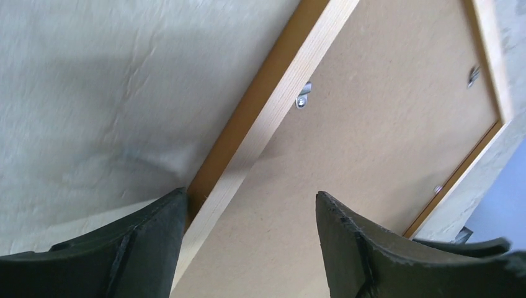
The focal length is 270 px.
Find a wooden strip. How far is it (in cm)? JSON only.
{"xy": [320, 15], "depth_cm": 12.5}
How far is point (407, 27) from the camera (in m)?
0.177
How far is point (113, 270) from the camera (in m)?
0.072
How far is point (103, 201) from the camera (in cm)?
13.3
